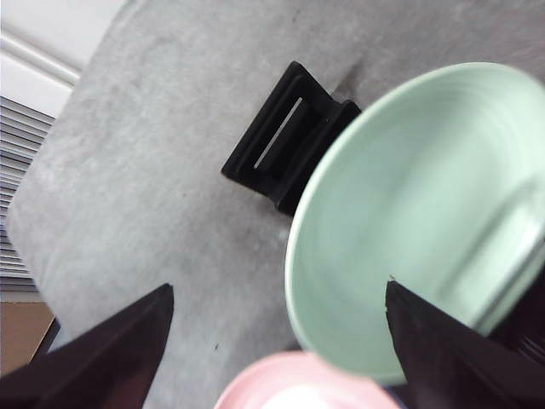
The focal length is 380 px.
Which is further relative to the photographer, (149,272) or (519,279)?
(149,272)

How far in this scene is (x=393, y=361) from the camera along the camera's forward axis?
254 mm

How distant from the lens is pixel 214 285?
0.420 m

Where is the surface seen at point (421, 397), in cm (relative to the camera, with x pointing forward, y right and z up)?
(10.0, 3.7, -5.0)

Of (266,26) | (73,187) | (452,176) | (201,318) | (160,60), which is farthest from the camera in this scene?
(73,187)

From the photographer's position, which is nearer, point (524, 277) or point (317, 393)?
point (524, 277)

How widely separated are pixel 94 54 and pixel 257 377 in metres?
0.573

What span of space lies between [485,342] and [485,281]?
0.653 feet

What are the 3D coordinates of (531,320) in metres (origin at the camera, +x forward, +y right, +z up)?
(0.255, 0.167, -0.078)

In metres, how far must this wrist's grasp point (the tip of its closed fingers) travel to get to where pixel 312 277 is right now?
0.102

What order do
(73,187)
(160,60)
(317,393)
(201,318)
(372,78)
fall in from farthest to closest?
(73,187) → (160,60) → (201,318) → (372,78) → (317,393)

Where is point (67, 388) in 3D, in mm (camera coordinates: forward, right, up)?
(72, -40, -35)

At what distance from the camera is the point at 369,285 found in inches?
9.93

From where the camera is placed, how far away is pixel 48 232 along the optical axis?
590 mm

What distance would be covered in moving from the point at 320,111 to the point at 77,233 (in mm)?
405

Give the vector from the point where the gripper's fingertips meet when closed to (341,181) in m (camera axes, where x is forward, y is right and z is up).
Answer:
(0.086, 0.033, 0.041)

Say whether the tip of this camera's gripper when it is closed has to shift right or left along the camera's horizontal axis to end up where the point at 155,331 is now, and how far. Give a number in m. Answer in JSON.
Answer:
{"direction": "left", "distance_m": 0.035}

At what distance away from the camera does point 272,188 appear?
1.211 ft

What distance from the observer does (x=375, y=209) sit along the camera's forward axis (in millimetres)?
235

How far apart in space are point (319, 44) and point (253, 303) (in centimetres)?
28.6

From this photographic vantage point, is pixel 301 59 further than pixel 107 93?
No

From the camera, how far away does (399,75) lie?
1.203ft

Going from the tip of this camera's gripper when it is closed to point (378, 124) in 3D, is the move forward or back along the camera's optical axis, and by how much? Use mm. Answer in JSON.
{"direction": "forward", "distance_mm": 70}

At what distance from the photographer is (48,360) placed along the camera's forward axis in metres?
0.079

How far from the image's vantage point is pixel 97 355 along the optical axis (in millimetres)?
81

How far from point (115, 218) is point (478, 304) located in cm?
44.6

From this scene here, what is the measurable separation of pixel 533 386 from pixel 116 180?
0.549 meters
